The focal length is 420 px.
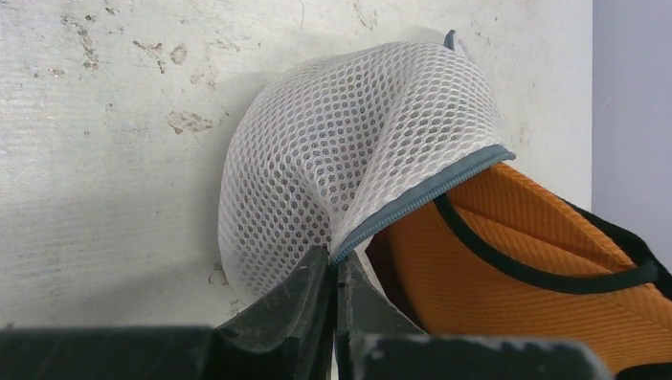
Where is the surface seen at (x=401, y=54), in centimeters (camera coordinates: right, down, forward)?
(2.6, -5.3, 16.5)

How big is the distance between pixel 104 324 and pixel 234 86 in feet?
0.427

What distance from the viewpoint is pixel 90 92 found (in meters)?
0.178

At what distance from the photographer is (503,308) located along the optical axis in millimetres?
138

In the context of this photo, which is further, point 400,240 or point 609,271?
point 400,240

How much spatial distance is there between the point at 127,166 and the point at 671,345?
0.712 feet

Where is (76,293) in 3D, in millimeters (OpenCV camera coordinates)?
(-109, 43, 174)

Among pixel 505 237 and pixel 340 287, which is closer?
pixel 340 287

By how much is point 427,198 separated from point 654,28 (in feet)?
2.289

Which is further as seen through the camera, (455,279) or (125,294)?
(125,294)

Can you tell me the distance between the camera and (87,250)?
0.580ft

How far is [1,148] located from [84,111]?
0.106ft

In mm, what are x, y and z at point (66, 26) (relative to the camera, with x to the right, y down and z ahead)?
(-109, -66, 173)

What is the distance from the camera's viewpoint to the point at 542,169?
501mm

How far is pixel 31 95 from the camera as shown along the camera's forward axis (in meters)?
0.165

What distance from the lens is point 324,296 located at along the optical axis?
107mm

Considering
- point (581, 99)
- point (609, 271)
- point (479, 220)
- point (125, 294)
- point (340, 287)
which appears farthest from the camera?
point (581, 99)

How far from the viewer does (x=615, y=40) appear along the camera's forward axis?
64.4 centimetres

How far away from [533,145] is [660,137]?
0.290m

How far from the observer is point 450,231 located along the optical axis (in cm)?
14.7

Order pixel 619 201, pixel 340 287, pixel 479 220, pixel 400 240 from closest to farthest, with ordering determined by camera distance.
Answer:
1. pixel 340 287
2. pixel 479 220
3. pixel 400 240
4. pixel 619 201

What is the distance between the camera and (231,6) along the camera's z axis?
222 mm

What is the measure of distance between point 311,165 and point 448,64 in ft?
0.208
